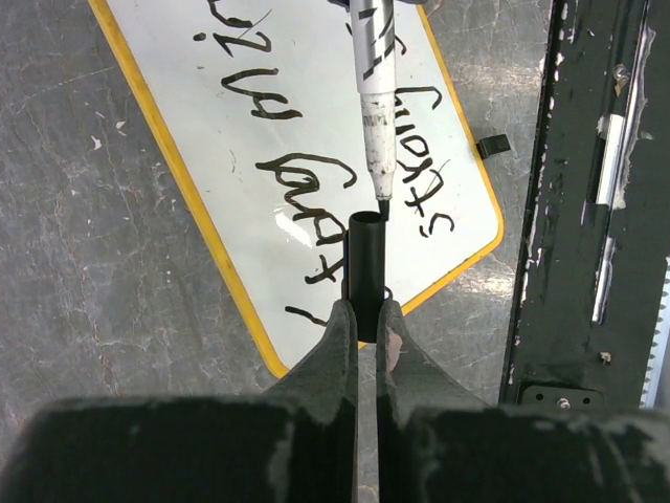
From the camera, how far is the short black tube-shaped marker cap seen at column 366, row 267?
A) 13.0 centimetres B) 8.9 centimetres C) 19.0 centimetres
A)
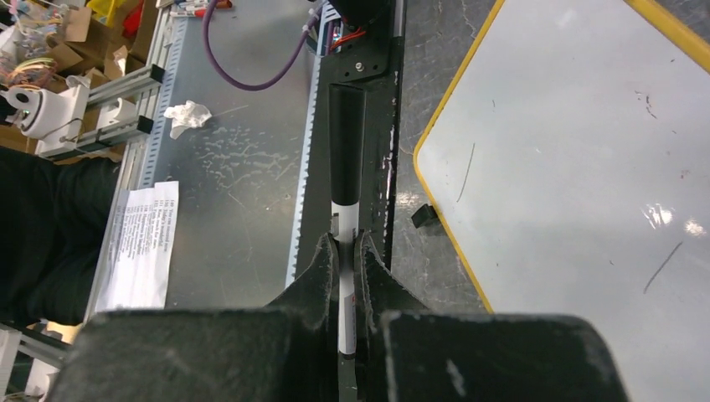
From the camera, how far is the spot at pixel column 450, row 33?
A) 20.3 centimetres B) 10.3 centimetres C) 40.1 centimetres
C)
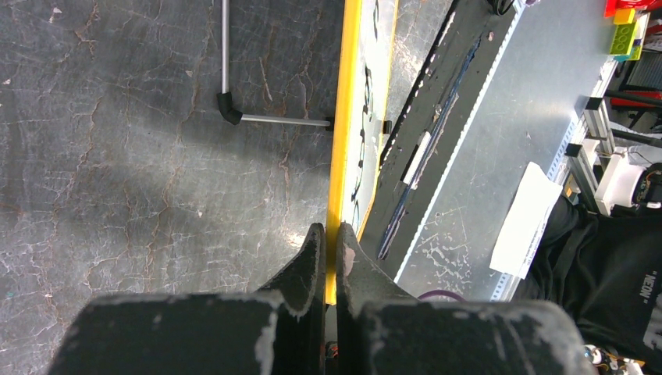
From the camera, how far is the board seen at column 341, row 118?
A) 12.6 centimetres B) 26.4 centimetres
A)
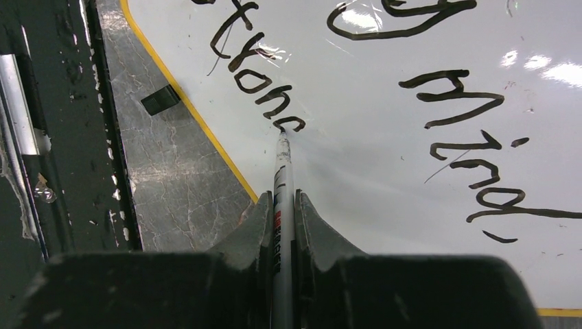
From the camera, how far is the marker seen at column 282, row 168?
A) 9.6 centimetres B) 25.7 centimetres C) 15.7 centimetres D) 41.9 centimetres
C)
